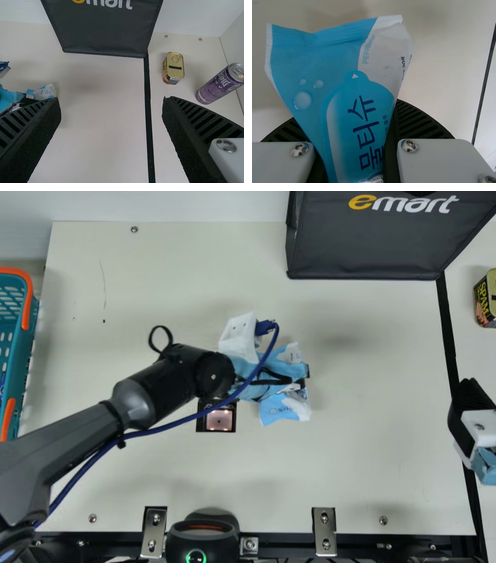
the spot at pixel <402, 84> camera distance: 0.18 m
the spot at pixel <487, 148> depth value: 0.40 m
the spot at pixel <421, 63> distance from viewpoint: 0.19 m
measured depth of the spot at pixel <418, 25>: 0.17 m
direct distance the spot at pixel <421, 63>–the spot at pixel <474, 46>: 0.13 m
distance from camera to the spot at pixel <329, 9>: 0.12 m
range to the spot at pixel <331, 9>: 0.12 m
